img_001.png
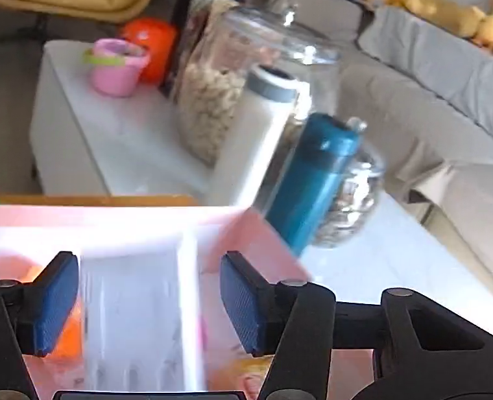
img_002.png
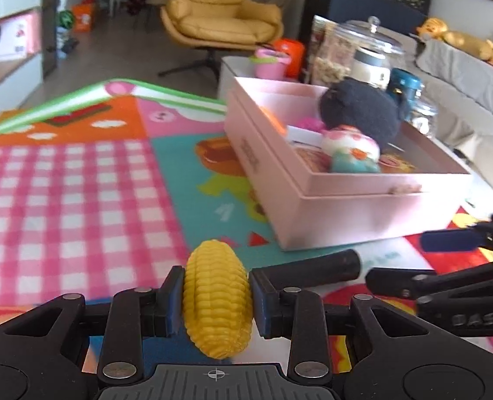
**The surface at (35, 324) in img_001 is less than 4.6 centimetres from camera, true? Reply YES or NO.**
NO

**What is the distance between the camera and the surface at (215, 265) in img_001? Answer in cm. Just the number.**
36.2

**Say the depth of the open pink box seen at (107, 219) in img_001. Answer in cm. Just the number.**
28.2

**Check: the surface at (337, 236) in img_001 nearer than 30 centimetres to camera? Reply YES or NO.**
NO

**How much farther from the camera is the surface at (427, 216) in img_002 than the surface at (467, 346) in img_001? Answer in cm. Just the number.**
18.6

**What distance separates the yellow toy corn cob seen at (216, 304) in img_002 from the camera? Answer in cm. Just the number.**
12.0

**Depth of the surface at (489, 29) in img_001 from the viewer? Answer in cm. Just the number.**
186.9

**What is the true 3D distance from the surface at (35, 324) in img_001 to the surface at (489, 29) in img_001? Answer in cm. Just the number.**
224.5

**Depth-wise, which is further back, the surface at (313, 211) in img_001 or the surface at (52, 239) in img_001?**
surface at (313, 211) in img_001

